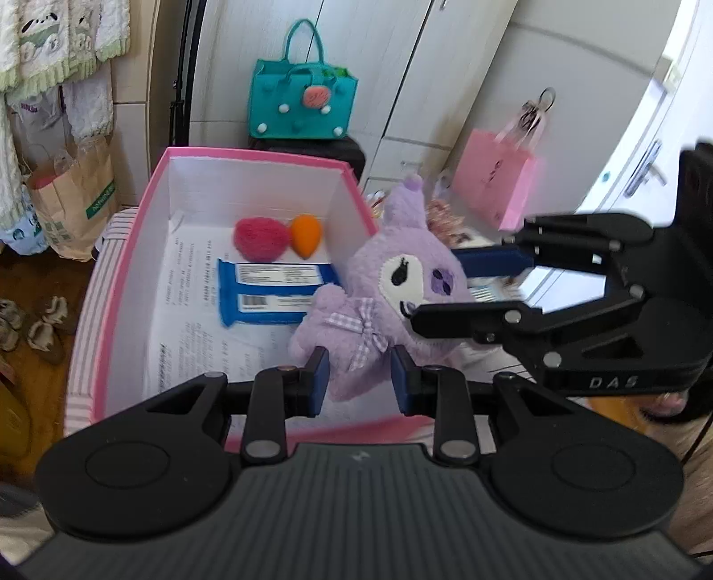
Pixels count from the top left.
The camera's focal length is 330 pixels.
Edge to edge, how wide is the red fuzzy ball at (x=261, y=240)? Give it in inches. I'd say 2.6 inches.
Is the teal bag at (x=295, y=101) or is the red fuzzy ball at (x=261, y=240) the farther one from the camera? The farther one is the teal bag.
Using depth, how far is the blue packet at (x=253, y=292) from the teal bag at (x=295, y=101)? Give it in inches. They're about 27.4 inches apart.
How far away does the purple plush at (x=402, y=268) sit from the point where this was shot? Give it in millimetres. Roughly 163 millimetres from the viewpoint.
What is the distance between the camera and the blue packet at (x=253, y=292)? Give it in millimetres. Close to 313 millimetres.
